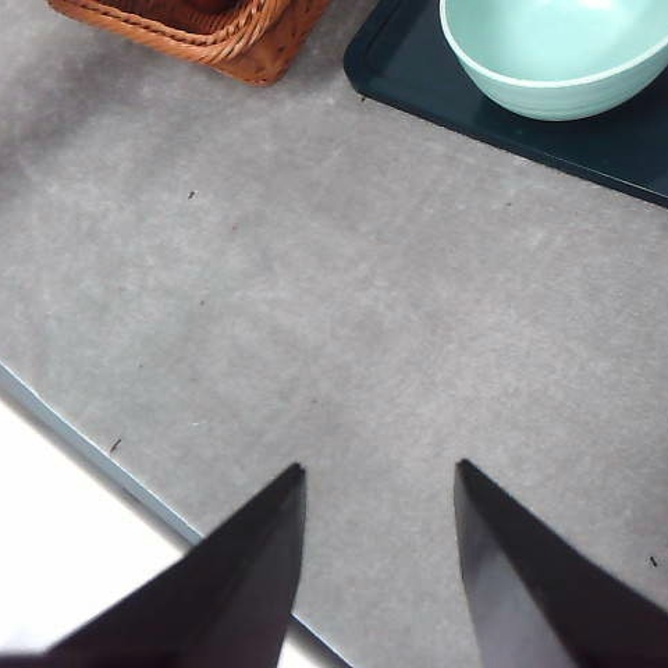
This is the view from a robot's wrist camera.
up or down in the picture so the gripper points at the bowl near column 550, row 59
up
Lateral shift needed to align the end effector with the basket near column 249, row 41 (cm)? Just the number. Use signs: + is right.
-7.0
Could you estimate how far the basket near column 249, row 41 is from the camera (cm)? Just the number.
34.3
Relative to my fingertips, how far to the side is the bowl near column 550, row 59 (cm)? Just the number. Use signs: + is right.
+9.4
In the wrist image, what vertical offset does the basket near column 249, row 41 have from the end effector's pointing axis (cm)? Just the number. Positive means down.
-9.6
